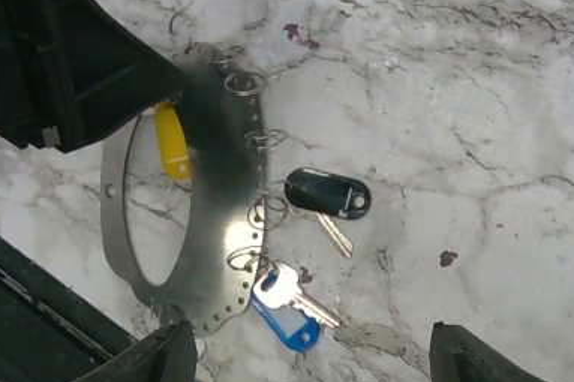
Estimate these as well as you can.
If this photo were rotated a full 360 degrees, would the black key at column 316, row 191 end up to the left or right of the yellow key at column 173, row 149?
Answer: right
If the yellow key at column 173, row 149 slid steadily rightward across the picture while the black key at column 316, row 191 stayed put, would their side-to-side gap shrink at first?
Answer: yes
